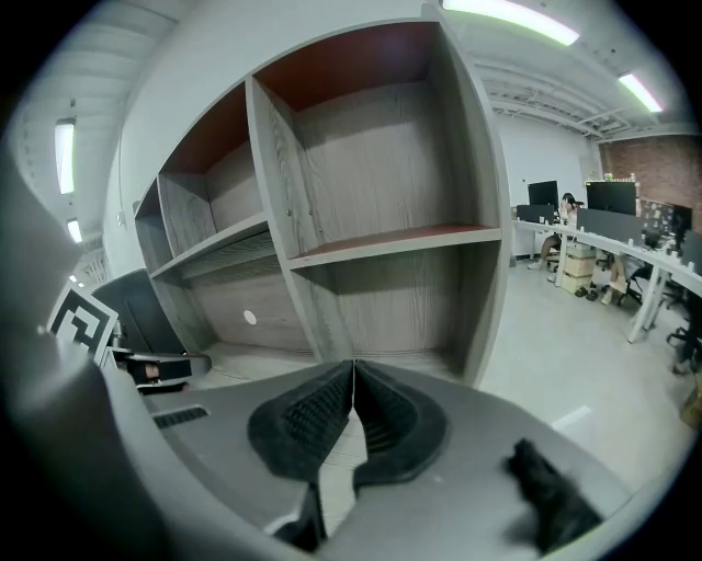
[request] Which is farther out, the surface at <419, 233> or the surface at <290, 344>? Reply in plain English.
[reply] Of the surface at <419, 233> and the surface at <290, 344>, the camera is farther from the surface at <290, 344>.
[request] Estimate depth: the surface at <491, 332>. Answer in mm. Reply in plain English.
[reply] The range from the camera to the surface at <491, 332> is 175 mm.
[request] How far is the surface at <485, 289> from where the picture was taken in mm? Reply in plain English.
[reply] By my estimate, the surface at <485, 289> is 184 mm from the camera.
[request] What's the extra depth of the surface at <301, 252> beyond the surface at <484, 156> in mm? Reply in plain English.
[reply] The depth of the surface at <301, 252> exceeds that of the surface at <484, 156> by 102 mm.
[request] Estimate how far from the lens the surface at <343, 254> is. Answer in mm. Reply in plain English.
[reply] The surface at <343, 254> has a depth from the camera of 175 mm.
